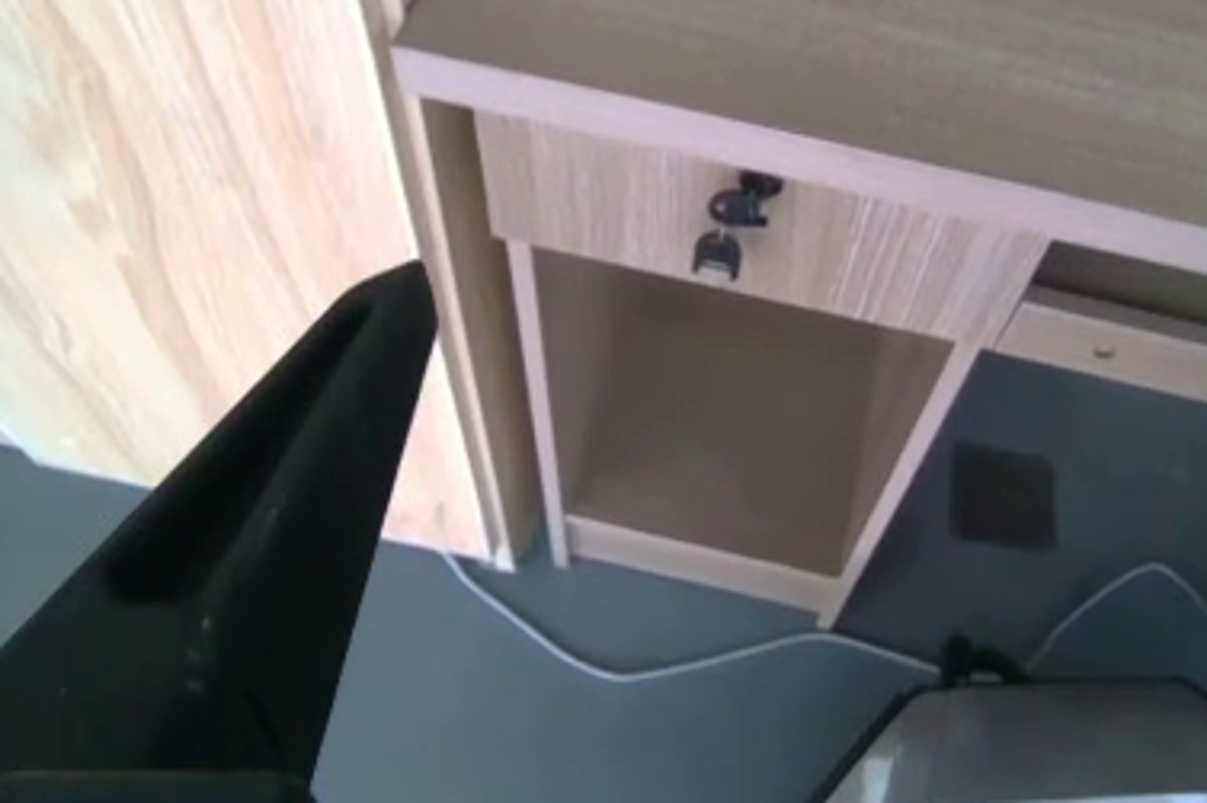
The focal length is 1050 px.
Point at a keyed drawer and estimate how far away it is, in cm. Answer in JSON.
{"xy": [862, 257], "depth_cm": 55.2}
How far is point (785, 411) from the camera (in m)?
1.138
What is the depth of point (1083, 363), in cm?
58.9
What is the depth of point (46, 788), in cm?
6.6
